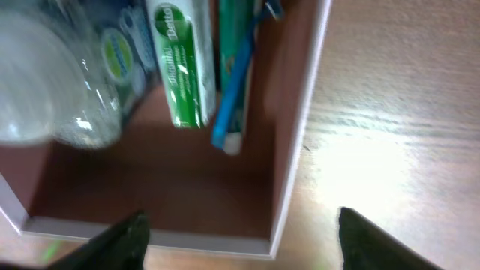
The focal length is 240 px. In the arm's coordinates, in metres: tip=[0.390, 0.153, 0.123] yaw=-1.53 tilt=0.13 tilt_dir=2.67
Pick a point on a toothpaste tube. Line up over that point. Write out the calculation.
Toothpaste tube: pixel (178, 17)
Going straight down, the gripper lands at: (248, 105)
Error right in the picture ≈ -0.035 m
Error up in the picture ≈ 0.066 m
Picture right, in the arm's axes = (cos(yaw), sin(yaw)) = (cos(-1.53), sin(-1.53)) = (0.041, -0.999)
Picture up, in the arm's axes = (-sin(yaw), cos(yaw)) = (0.999, 0.041)
Move = error right × picture right + error up × picture up = -0.035 × (0.041, -0.999) + 0.066 × (0.999, 0.041) = (0.064, 0.038) m
Target = tip + move = (0.390, 0.153) + (0.064, 0.038) = (0.454, 0.191) m
Length of the move = √(0.064² + 0.038²) = 0.074 m
Already lined up (within 0.02 m)? 0.074 ≥ 0.02, so no
